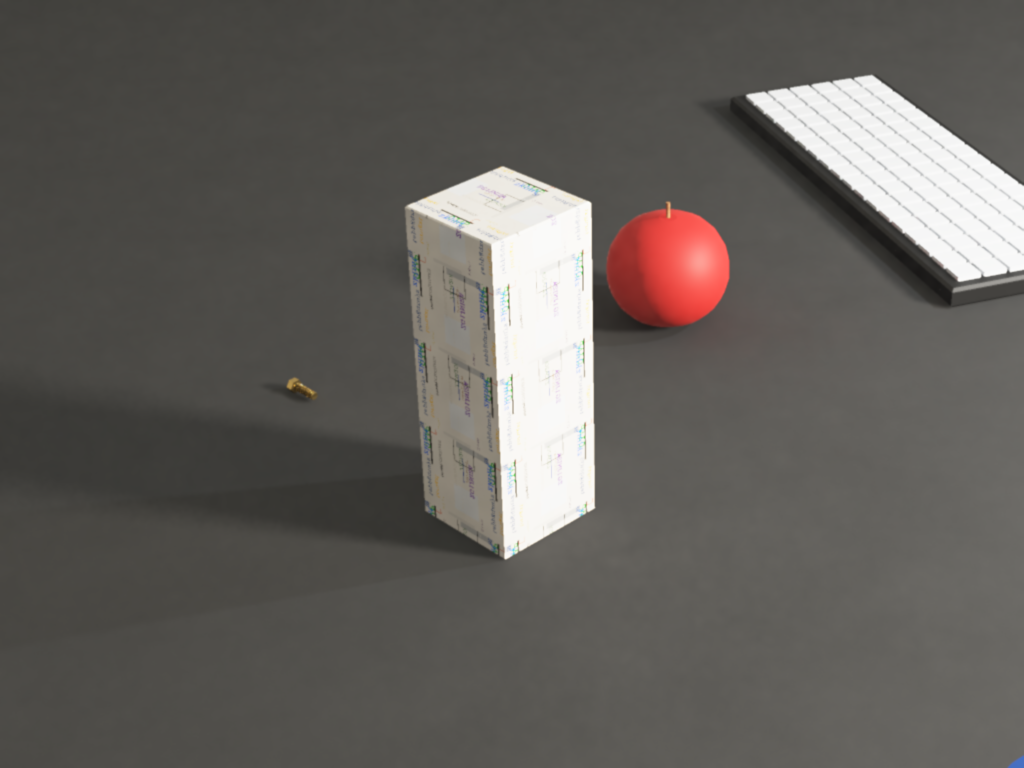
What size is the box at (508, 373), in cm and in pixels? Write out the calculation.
True span ~ 20.1 cm
Edge pixels: (495, 170), (520, 549)
Span in the image = sqrt((520 - 495)**2 + (549 - 170)**2) = 380 px
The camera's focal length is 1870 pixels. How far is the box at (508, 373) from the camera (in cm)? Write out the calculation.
Distance from the camera = focal length * true span / span in the image = 1870 * 20.1 / 380 = 98.9 cm
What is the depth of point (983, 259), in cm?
123.9
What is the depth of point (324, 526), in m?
1.02
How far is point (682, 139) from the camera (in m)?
1.47
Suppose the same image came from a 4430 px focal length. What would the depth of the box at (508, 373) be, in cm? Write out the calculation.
Distance from the camera = focal length * true span / span in the image = 4430 * 20.1 / 380 = 234.3 cm
